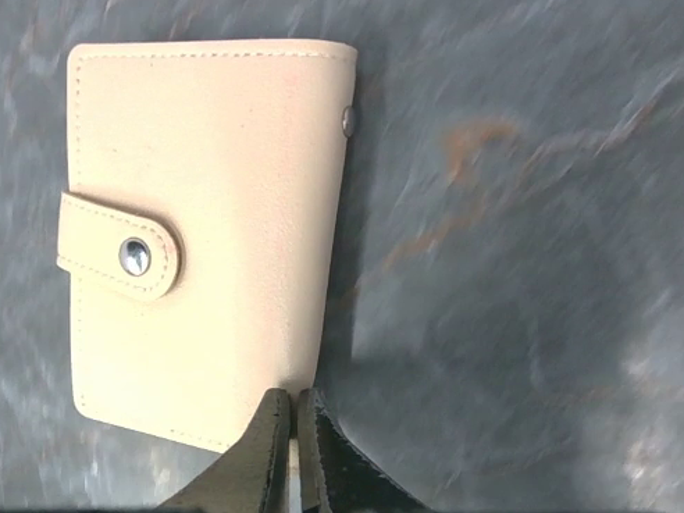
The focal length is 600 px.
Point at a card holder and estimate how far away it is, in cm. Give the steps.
Location: (230, 177)
Edge pixels: (204, 446), (212, 42)
Apparent span = √((212 - 204)² + (446 - 42)²) = 404 px
True span ≈ 10.3 cm
Distance from the camera = focal length × true span / apparent span = 600 × 10.3 / 404 = 15.3 cm
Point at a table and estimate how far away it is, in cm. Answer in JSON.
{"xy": [619, 205], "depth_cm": 12.8}
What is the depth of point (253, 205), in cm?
14.4
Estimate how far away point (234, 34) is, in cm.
15.9
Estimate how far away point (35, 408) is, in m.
0.206
